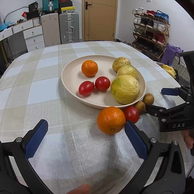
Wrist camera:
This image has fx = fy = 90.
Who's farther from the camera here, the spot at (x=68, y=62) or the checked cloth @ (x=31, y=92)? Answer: the spot at (x=68, y=62)
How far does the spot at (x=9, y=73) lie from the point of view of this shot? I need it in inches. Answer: 10 inches
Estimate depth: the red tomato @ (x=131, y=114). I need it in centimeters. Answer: 16 centimeters
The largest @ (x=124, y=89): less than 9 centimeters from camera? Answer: no
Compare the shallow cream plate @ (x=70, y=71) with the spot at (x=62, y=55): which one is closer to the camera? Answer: the shallow cream plate @ (x=70, y=71)
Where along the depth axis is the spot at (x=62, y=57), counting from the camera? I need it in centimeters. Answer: 35 centimeters
